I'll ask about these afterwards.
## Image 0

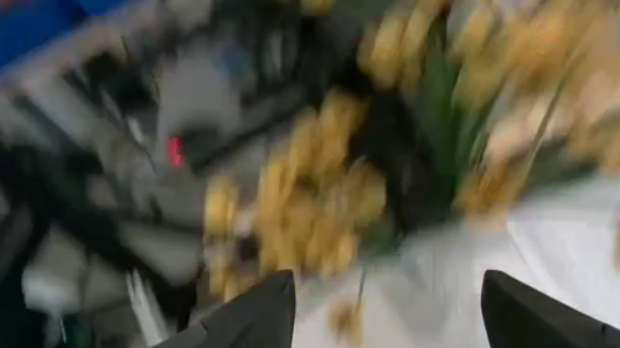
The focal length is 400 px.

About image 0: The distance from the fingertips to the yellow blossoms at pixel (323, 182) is 6.2 in.
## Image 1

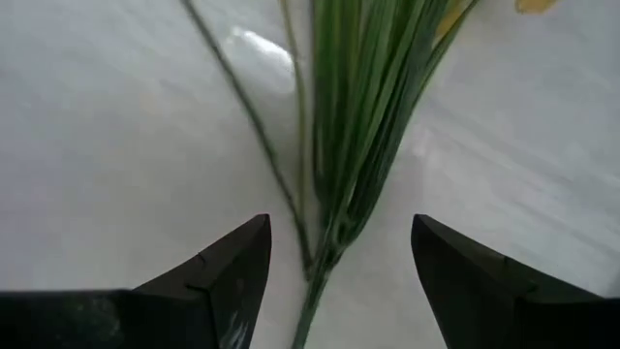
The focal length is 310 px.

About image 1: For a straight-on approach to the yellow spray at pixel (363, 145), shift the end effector 0.3 in to the right and 1.0 in up.
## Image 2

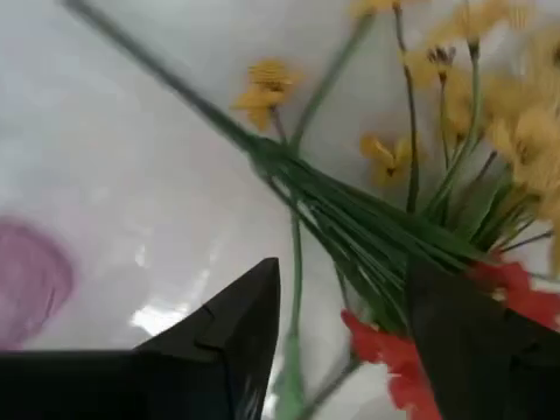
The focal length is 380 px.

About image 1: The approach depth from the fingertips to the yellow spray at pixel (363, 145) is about 0.8 in.
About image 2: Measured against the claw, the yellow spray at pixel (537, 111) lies right.
